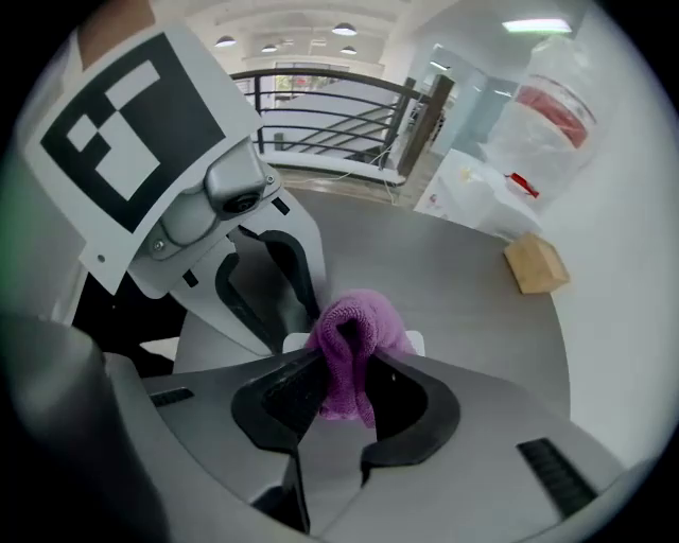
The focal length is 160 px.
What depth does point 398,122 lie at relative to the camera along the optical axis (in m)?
1.23

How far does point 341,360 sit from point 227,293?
0.282ft

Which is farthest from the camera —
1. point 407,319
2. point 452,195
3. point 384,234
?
point 452,195

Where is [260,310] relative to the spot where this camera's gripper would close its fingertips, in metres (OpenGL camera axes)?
(-0.082, 0.009, -0.045)

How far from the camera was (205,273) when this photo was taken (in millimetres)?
75

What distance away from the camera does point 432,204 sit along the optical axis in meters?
0.49

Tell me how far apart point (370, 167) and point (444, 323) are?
6.495 feet

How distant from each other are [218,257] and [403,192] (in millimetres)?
2058

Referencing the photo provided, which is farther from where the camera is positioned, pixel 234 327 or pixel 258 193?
pixel 234 327

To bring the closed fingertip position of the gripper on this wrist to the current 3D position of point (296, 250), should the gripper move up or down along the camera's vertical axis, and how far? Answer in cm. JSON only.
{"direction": "up", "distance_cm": 6.6}

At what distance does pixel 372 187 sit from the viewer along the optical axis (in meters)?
1.68

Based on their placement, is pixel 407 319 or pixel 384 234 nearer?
pixel 407 319

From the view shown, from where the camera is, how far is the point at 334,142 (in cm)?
213.5

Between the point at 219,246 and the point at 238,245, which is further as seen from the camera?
the point at 238,245

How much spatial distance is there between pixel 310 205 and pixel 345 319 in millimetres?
201

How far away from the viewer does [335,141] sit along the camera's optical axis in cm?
212.3

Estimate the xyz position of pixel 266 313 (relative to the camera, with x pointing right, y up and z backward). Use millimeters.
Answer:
(-82, -47, -151)

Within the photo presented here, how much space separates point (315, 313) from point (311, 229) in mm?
77

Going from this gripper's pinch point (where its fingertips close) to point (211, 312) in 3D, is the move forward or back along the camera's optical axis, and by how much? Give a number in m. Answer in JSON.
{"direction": "back", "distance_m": 0.024}

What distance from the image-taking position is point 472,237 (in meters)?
0.29

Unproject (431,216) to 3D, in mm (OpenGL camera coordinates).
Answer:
(170, 102, -289)

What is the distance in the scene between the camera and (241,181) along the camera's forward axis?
58mm

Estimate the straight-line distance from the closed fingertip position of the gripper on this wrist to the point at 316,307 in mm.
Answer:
44

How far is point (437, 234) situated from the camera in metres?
0.27

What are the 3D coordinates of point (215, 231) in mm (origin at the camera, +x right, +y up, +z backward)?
(-72, 20, -73)

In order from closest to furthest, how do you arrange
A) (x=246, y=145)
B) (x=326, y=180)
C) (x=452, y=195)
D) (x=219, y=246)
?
(x=246, y=145)
(x=219, y=246)
(x=452, y=195)
(x=326, y=180)

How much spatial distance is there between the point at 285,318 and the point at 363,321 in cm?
9.1
